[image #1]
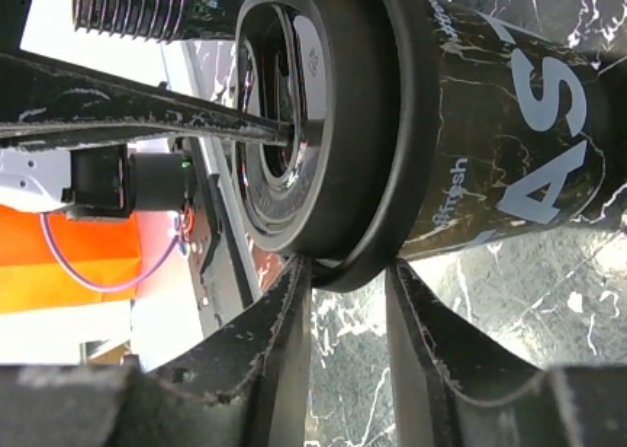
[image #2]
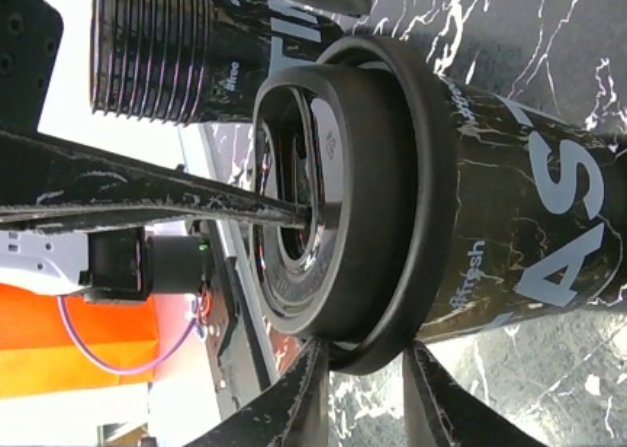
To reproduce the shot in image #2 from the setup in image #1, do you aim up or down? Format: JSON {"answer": "up"}
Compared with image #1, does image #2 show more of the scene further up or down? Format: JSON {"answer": "up"}
